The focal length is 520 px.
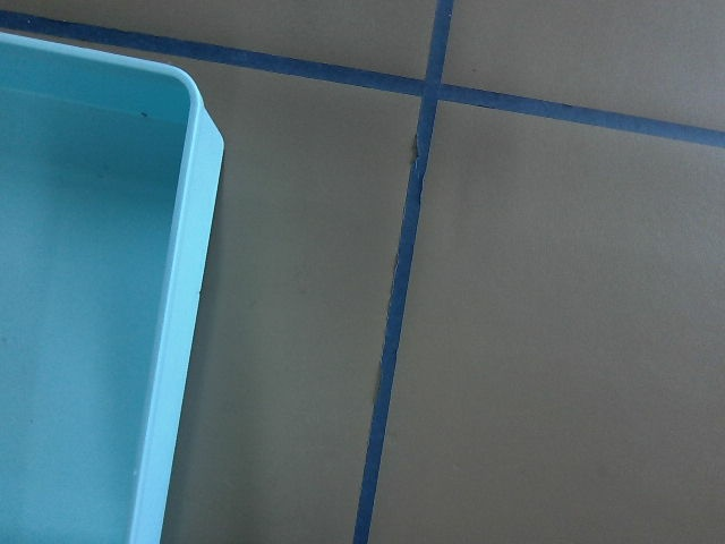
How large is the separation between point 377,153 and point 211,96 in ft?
0.360

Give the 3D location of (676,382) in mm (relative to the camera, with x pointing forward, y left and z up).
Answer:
(367, -220, -79)

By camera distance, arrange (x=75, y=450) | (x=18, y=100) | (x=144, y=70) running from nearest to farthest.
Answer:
(x=144, y=70), (x=18, y=100), (x=75, y=450)

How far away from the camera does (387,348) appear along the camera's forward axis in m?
0.350

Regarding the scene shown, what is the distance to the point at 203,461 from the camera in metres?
0.349

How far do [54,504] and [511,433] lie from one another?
306mm

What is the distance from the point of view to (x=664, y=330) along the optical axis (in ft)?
1.190

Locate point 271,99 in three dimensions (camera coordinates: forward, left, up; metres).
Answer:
(0.329, 0.058, 0.108)

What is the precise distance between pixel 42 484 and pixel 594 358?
37.5 centimetres

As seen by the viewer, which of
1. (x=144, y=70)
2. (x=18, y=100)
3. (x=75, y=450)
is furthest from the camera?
(x=75, y=450)

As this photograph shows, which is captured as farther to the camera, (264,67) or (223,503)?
(223,503)

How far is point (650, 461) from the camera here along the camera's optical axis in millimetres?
371

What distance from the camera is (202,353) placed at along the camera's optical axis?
34.2 centimetres

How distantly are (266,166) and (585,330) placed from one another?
240 millimetres

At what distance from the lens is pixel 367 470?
35.7 centimetres

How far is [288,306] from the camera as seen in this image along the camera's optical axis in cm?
34.3

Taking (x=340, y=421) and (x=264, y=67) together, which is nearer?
(x=264, y=67)

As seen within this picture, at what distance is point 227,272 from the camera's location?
1.108 feet

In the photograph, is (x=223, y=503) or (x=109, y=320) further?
(x=223, y=503)

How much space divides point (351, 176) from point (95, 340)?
19.3cm

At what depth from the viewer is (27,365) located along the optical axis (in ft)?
1.080

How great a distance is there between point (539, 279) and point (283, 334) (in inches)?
6.89

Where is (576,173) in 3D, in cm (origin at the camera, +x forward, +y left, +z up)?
(34.8, -14.1, 6.4)
